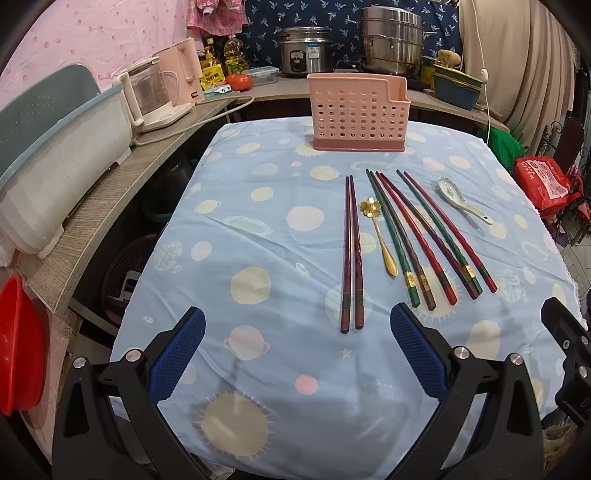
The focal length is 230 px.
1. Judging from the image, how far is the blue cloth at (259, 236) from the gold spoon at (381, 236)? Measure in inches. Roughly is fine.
That's roughly 6 in.
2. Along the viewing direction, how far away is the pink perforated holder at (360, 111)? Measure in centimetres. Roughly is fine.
About 34 cm from the camera.
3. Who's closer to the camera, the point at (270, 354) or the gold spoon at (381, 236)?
The point at (270, 354) is in front.
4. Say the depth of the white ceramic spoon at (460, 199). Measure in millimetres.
Depth: 281 mm.
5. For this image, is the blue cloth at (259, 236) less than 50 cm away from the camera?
Yes
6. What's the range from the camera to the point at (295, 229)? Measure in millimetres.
Estimated at 282 mm.
